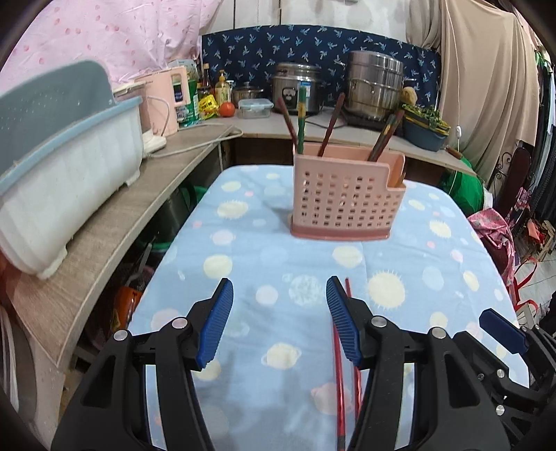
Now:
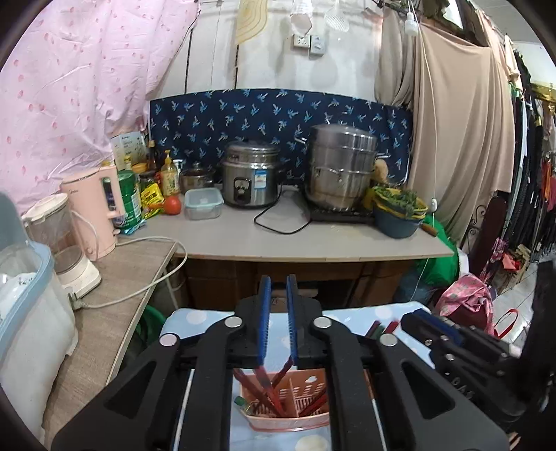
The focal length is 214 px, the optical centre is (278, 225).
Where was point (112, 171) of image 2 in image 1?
[182, 69]
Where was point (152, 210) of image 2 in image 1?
[208, 113]
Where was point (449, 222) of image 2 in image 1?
[476, 164]
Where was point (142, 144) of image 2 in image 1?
[195, 70]
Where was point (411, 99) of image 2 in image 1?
[439, 44]
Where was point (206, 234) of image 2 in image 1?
[259, 125]
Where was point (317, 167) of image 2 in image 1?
[353, 80]
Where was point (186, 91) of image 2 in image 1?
[235, 27]
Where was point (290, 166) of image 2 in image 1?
[330, 89]
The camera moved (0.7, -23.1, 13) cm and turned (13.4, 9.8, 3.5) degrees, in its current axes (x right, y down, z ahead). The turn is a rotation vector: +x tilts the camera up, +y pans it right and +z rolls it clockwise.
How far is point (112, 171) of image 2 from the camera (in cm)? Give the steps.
Match in image 1: (182, 69)
Lens distortion: too large to triangulate
Depth by eye ≈ 44.3 cm
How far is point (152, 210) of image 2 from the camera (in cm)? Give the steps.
Match in image 1: (208, 113)
Lens distortion: too large to triangulate
Depth by eye ≈ 76.7 cm
